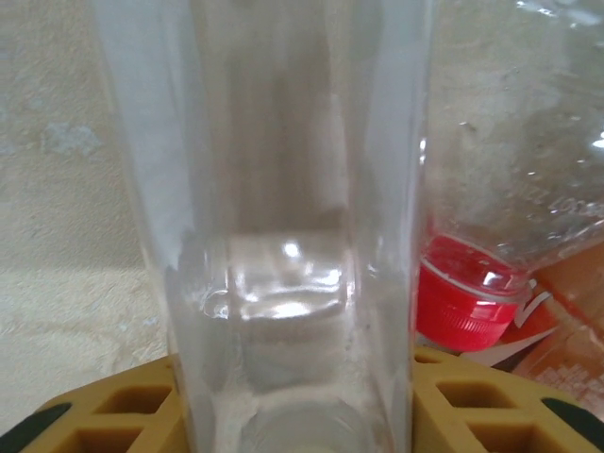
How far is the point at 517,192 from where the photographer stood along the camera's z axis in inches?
4.63

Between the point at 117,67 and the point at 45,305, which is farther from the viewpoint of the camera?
the point at 45,305

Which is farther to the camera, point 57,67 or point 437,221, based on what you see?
point 437,221

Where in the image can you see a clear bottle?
[284,190]

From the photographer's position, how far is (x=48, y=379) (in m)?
0.129

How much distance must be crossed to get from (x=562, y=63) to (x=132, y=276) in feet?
0.479

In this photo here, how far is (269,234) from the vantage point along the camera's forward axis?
112mm

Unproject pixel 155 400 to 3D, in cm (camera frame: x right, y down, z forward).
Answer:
(-2.7, 3.4, 7.0)

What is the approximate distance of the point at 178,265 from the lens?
116 mm

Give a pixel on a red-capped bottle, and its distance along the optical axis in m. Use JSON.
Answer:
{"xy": [463, 304], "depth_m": 0.092}

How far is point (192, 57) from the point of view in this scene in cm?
9.8

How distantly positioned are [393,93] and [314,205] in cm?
3.9

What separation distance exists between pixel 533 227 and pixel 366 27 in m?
0.084

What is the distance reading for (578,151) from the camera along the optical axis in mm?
115

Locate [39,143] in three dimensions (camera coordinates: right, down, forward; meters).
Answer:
(-0.074, -0.023, 0.103)

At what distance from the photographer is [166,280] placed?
0.119 metres

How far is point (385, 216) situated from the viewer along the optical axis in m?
0.113

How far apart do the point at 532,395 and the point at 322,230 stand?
6.6cm
